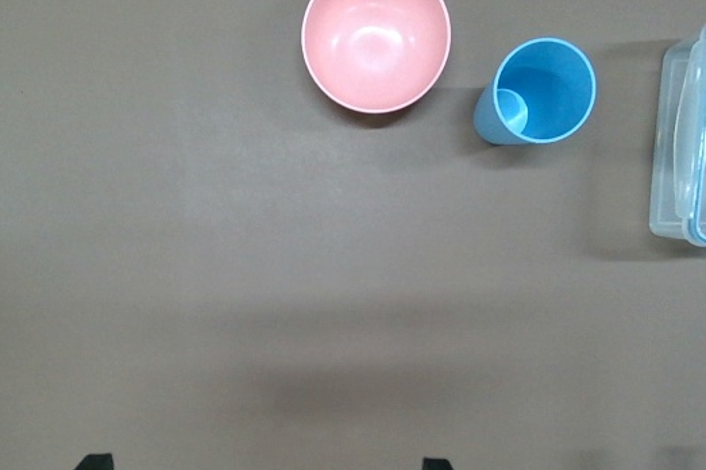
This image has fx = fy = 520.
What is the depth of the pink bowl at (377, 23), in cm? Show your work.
Actual size ≈ 13.7 cm
Edge pixels: (301, 35), (450, 35)
Apparent size = 450 − 301 = 149 px
Distance from the camera = focal length × actual size ÷ apparent size = 520 × 13.7 ÷ 149 = 47.8 cm
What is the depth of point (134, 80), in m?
0.53
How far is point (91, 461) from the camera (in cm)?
14.4
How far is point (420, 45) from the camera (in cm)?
49.9
